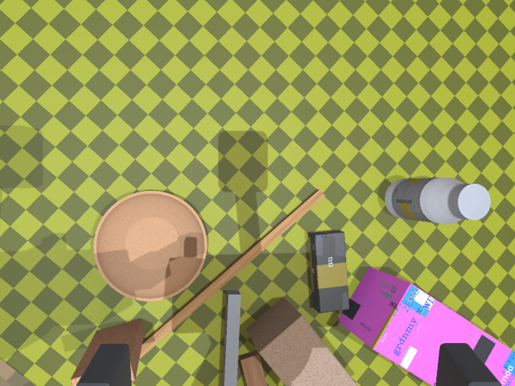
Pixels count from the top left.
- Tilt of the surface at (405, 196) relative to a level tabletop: 90 degrees
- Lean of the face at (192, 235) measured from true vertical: 50 degrees
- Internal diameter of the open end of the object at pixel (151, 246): 9.6 centimetres
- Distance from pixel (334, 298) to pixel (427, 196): 13.4 centimetres
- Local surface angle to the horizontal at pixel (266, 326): 90 degrees
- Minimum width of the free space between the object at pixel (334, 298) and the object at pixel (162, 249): 10.5 centimetres
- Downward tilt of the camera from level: 79 degrees
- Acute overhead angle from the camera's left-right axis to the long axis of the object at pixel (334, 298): 86 degrees
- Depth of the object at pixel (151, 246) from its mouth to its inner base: 2.0 centimetres
